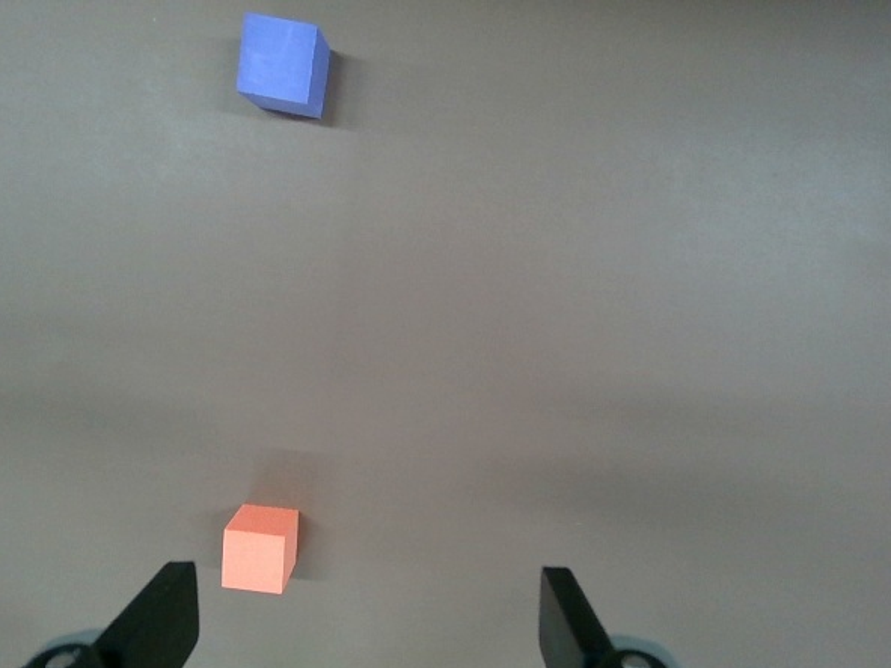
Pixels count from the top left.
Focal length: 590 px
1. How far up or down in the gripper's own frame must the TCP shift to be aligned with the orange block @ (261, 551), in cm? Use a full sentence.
The up/down move of the end effector in its own frame that lines it up with the orange block @ (261, 551) is 16.6 centimeters down.
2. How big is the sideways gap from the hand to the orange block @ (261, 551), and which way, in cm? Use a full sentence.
Measured sideways from the fingers, the position of the orange block @ (261, 551) is 13.2 centimeters left.
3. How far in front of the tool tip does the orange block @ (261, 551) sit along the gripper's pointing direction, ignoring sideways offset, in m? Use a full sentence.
Measured along the approach axis, the fingertips are short of the orange block @ (261, 551) by 0.384 meters.
